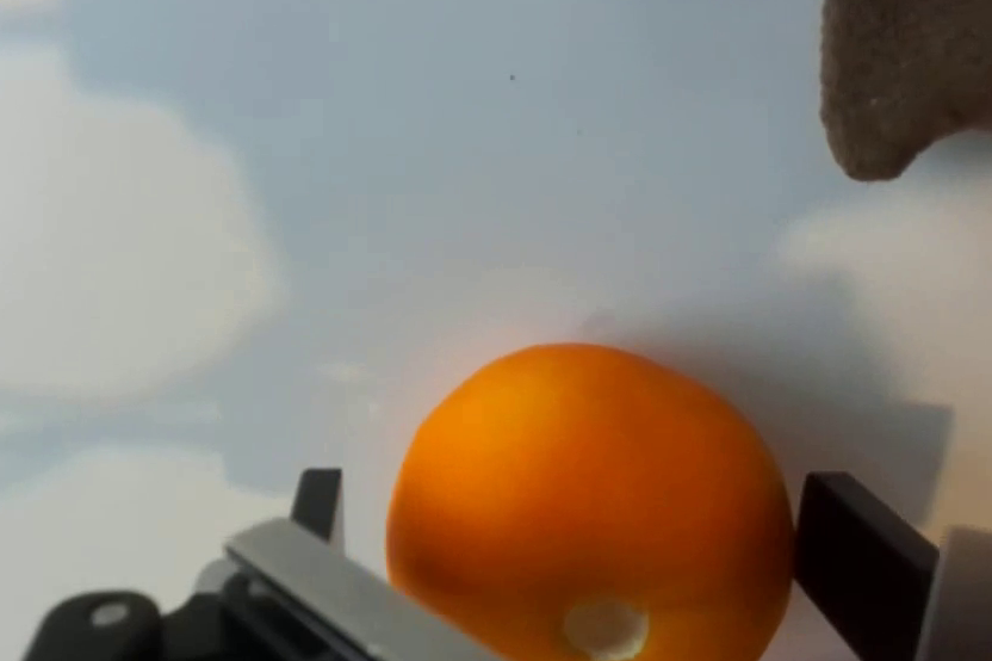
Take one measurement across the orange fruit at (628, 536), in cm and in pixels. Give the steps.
Actual span: about 7.4 cm
Endpoints: (428, 417), (777, 626)
Span in pixels = sqrt((777 - 428)^2 + (626 - 417)^2) = 407 px
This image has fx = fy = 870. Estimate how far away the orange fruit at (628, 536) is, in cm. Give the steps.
Depth = focal length * actual span / span in pixels = 870 * 7.4 / 407 = 15.8 cm
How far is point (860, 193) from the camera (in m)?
0.164
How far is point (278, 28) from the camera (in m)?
0.166
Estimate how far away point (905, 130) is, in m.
0.132
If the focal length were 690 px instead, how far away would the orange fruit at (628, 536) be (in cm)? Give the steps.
Depth = focal length * actual span / span in pixels = 690 * 7.4 / 407 = 12.5 cm
